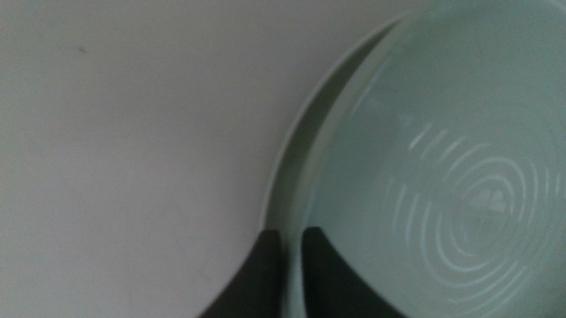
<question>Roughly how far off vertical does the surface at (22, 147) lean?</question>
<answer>90°</answer>
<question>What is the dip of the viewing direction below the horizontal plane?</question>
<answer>75°</answer>
